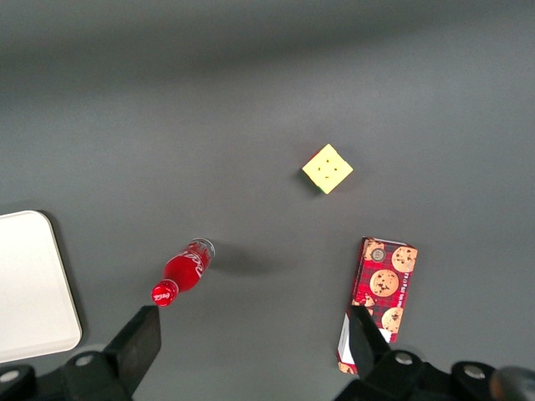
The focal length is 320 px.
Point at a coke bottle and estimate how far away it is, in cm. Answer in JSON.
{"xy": [185, 269], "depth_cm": 45.0}
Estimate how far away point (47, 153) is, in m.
0.558
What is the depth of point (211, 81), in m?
0.540
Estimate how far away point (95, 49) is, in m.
0.536
